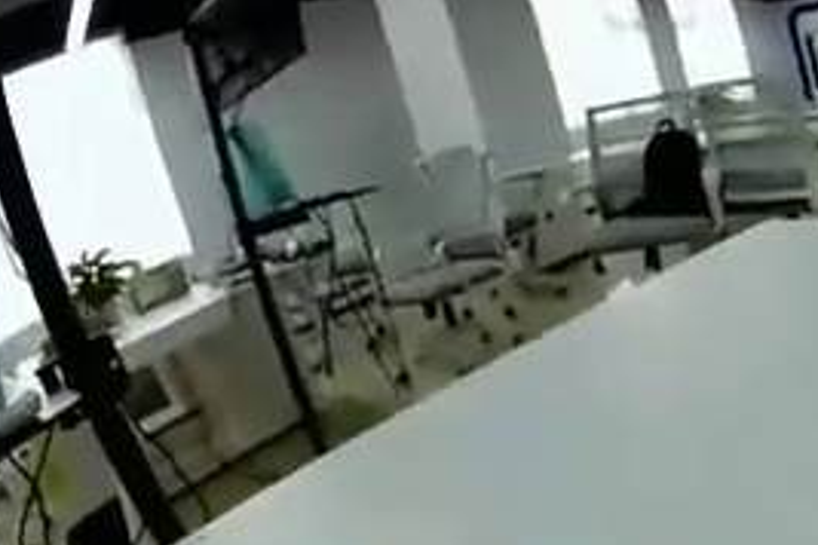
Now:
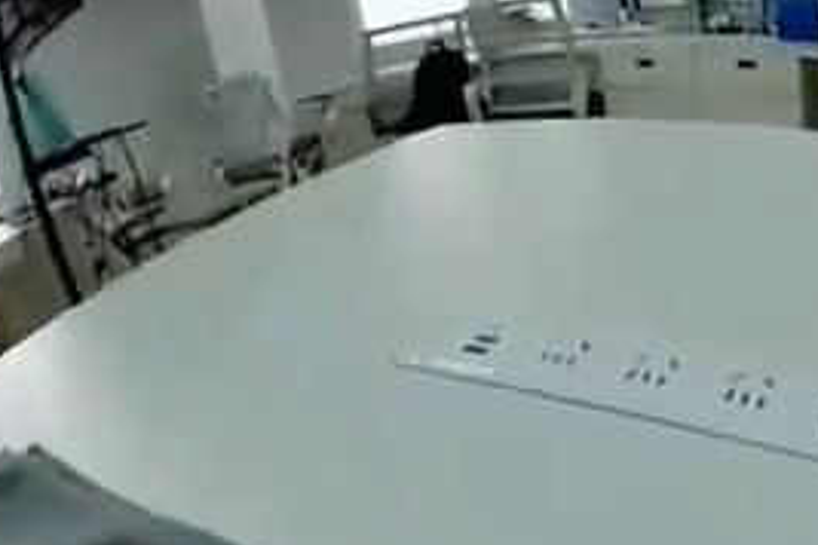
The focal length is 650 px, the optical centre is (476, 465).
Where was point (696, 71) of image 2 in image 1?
out of view
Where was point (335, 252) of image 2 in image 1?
out of view
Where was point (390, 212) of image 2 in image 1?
out of view
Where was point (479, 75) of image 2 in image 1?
[708, 159]
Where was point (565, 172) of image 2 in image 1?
out of view
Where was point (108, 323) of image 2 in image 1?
[478, 466]
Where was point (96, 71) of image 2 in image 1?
[294, 136]
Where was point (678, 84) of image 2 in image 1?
out of view
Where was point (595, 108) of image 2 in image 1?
out of view
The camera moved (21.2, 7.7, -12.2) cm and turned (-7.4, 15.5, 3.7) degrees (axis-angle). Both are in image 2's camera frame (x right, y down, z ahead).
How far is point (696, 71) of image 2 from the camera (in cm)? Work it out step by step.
Same point in image 1: out of view, so can't triangulate
Estimated depth ≈ 198.8 cm
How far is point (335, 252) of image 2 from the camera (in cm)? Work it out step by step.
Same point in image 1: out of view, so can't triangulate
Estimated depth ≈ 47.1 cm
